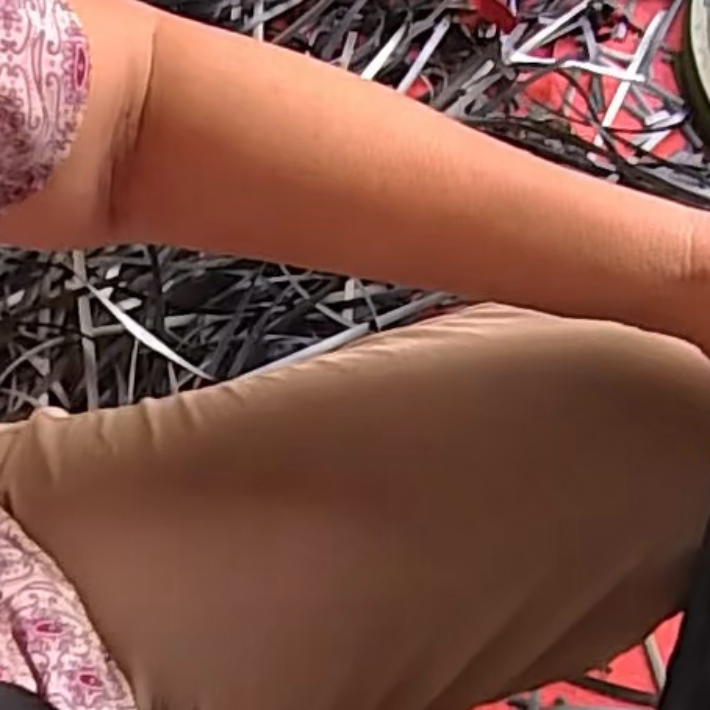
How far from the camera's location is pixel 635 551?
348 mm

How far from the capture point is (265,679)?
37.4 cm

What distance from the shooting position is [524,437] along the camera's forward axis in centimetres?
34.9

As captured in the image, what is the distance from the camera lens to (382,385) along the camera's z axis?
37.9cm

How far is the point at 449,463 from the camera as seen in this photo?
1.168 feet

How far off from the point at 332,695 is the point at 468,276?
0.18m

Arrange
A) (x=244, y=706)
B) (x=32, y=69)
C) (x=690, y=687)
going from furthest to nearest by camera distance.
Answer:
(x=244, y=706), (x=690, y=687), (x=32, y=69)

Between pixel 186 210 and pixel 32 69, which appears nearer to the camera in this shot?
pixel 32 69

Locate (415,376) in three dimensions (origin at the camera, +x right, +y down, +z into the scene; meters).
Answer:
(0.025, 0.008, 0.377)

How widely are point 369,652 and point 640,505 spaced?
0.390ft

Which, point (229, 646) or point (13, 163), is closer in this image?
point (13, 163)

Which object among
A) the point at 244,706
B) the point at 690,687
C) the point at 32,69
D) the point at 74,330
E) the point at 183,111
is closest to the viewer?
the point at 32,69

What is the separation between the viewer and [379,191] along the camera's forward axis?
11.95 inches

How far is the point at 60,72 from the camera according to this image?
27.0cm

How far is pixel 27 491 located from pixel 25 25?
0.694 ft

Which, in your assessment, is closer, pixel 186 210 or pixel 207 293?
pixel 186 210

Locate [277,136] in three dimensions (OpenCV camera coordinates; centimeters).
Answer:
(-2.6, -7.3, 30.3)

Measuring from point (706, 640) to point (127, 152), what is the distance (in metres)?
0.28

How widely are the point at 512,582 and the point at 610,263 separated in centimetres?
13.5

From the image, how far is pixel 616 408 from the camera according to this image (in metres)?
0.34

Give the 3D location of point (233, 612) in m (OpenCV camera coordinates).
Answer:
(-0.045, 0.097, 0.365)

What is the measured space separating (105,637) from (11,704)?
8.3 centimetres

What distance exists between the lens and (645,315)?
11.80 inches
